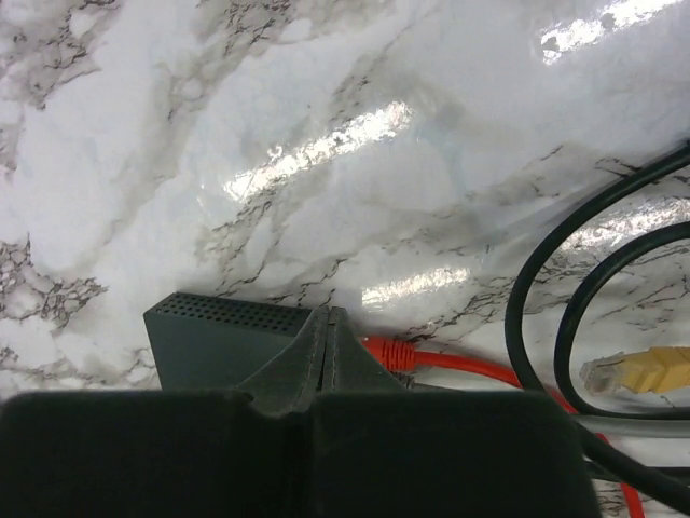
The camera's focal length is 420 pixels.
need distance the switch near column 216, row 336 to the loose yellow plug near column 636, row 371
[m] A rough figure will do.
Around 0.17 meters.

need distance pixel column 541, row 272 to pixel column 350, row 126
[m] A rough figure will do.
Around 0.10 meters.

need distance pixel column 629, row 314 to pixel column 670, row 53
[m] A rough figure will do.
Around 0.09 meters.

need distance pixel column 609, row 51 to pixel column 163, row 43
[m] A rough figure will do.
Around 0.17 meters.

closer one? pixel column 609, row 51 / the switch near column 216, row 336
Pixel column 609, row 51.

